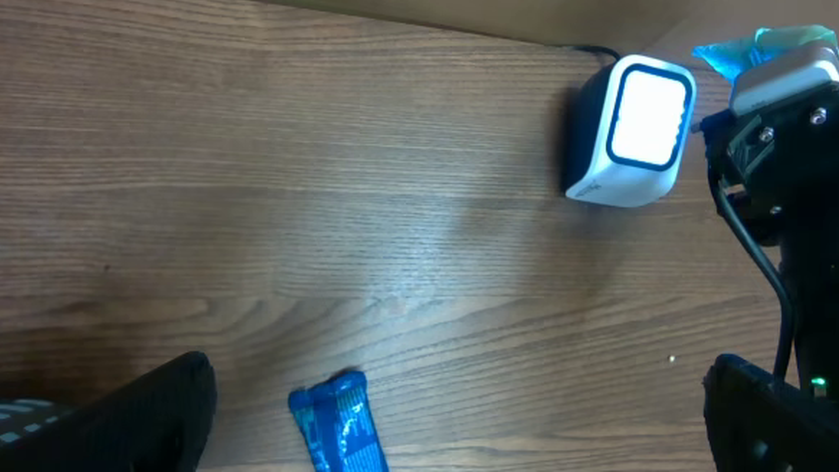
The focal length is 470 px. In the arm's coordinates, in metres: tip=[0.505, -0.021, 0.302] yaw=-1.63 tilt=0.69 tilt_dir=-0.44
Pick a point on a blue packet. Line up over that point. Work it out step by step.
Blue packet: pixel (328, 407)
Going straight down, the gripper lands at: (341, 317)
Gap right in the picture ≈ -0.007 m
Gap up in the picture ≈ -0.067 m
Picture right, in the arm's axes = (cos(yaw), sin(yaw)) = (cos(-1.63), sin(-1.63)) = (-0.059, -0.998)
Picture up, in the arm's axes = (-sin(yaw), cos(yaw)) = (0.998, -0.059)
Move = gap right · picture right + gap up · picture up = -0.007 · (-0.059, -0.998) + (-0.067) · (0.998, -0.059) = (-0.066, 0.011) m
Goal = tip + move = (0.505, -0.021) + (-0.066, 0.011) = (0.439, -0.010) m
Length of the move = √((-0.066)² + 0.011²) = 0.067 m
Lined up before the move (within 0.02 m)? 0.067 ≥ 0.02, so no
